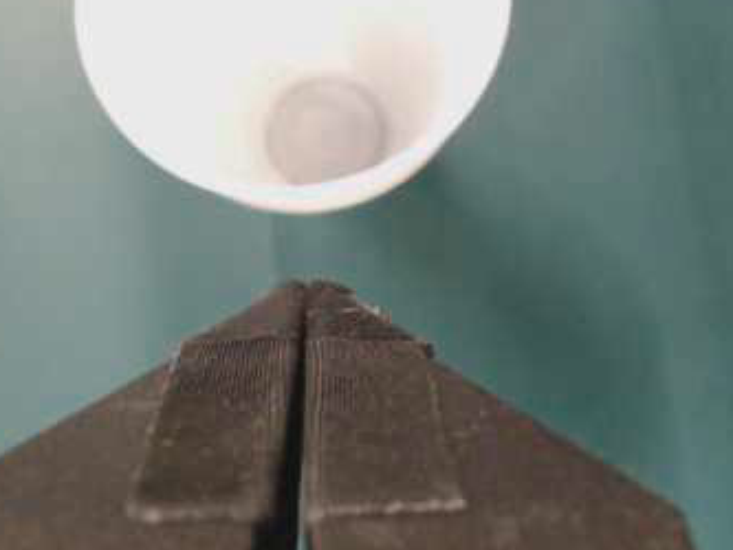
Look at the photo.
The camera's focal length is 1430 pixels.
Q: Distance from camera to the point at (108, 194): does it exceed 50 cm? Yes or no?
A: No
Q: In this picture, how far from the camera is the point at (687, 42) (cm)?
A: The camera is 33.3 cm from the point at (687, 42).
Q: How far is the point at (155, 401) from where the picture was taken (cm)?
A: Its depth is about 10.5 cm.
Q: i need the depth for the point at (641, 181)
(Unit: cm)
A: About 32.5 cm from the camera.
